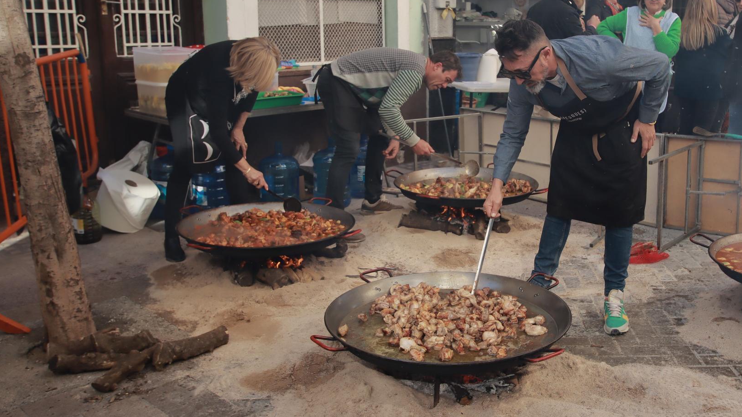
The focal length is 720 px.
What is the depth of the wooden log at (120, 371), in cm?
369.1
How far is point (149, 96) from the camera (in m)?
6.55
